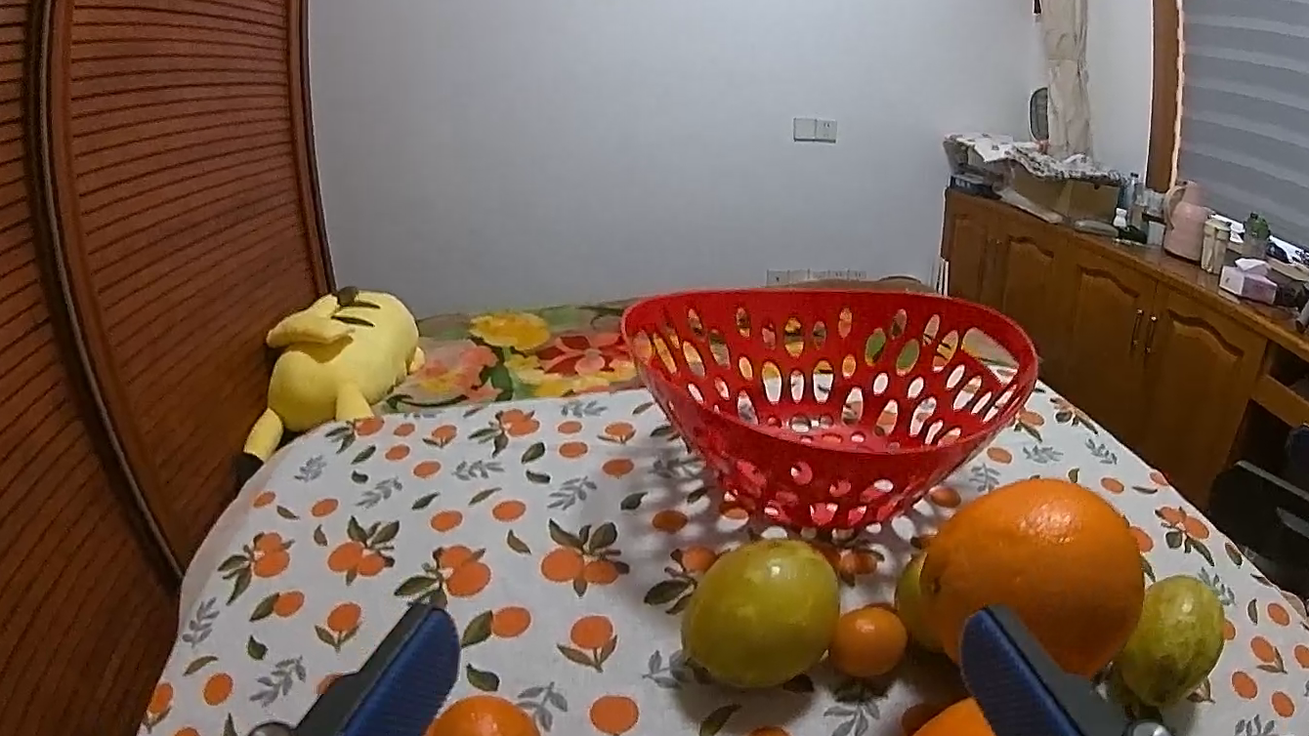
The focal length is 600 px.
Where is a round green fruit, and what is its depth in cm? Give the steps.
Pixel: (763, 614)
Endpoints: (685, 610), (839, 617)
Span in pixels = sqrt((839 - 685)**2 + (617 - 610)**2) = 154 px
True span ~ 6.3 cm
Depth = focal length * true span / span in pixels = 600 * 6.3 / 154 = 24.5 cm
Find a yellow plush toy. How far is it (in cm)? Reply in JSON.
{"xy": [338, 365], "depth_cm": 85.0}
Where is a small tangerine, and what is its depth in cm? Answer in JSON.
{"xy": [870, 640], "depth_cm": 24.2}
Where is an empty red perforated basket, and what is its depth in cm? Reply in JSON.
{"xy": [831, 414], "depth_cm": 45.1}
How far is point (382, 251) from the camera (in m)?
1.942
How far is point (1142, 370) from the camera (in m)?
1.335
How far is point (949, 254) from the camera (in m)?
2.293
